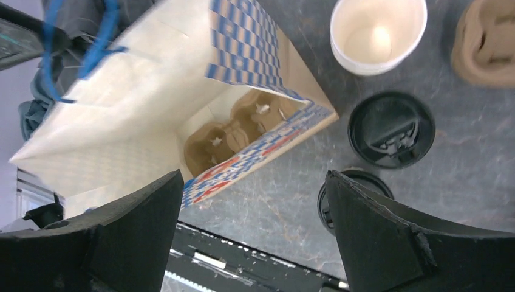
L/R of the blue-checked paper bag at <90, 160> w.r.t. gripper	Left
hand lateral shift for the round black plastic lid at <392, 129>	Right by 15.1 centimetres
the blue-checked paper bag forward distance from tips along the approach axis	10.4 centimetres
